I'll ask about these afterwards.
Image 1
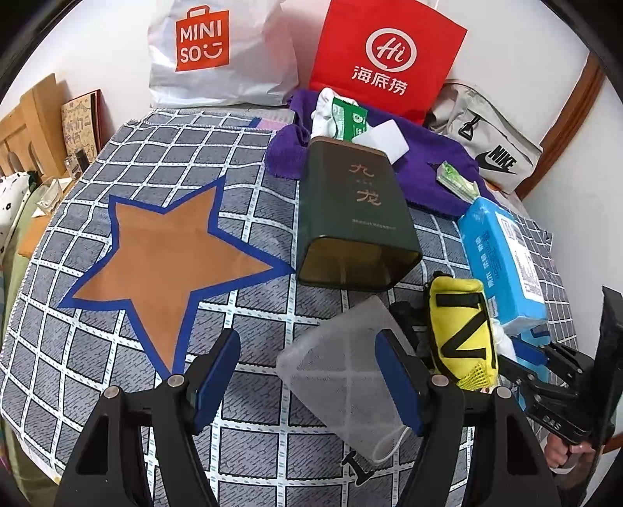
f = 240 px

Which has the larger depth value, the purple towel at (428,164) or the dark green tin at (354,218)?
purple towel
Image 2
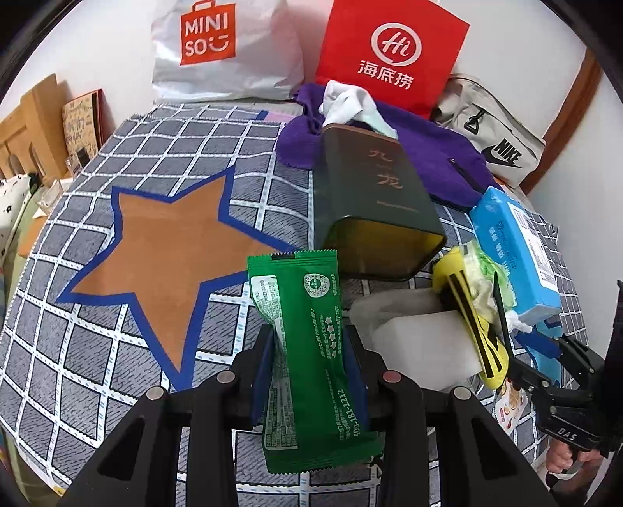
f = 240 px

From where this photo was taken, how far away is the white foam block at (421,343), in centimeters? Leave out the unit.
12
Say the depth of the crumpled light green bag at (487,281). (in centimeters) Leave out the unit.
16
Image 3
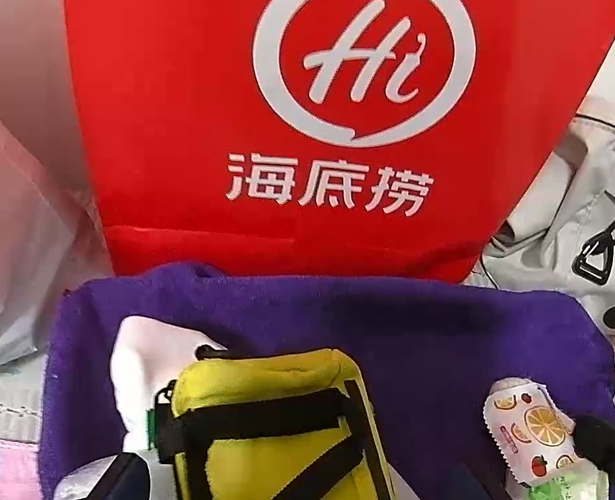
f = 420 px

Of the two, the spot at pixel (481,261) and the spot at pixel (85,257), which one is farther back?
spot at pixel (481,261)
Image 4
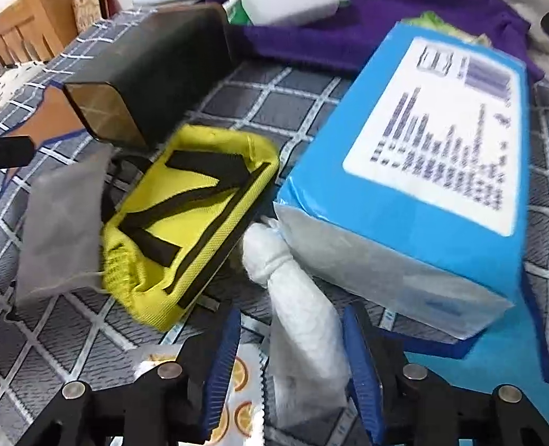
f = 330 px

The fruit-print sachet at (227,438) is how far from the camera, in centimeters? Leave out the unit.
11
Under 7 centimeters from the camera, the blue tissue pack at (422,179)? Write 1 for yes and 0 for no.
0
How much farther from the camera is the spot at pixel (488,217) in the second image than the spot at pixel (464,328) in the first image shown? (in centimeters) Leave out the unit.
5
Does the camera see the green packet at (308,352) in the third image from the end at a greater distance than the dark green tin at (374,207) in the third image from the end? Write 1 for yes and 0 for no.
0
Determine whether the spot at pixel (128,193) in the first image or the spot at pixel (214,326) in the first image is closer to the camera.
spot at pixel (214,326) in the first image
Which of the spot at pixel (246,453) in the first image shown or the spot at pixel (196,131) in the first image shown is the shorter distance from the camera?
spot at pixel (246,453) in the first image shown
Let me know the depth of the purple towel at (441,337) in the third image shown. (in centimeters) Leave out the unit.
25
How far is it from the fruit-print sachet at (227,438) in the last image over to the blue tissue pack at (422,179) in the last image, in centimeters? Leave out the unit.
13
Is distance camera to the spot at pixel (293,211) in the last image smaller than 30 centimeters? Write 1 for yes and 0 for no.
1
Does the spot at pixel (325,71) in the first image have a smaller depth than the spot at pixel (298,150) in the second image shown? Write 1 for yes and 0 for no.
0
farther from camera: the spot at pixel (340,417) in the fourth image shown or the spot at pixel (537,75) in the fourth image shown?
spot at pixel (537,75) in the fourth image shown
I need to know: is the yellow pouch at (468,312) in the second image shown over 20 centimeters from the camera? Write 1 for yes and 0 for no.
0
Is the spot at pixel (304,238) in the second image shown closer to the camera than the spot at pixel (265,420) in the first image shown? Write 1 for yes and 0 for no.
0
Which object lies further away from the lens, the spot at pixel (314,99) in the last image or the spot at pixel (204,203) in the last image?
spot at pixel (314,99) in the last image
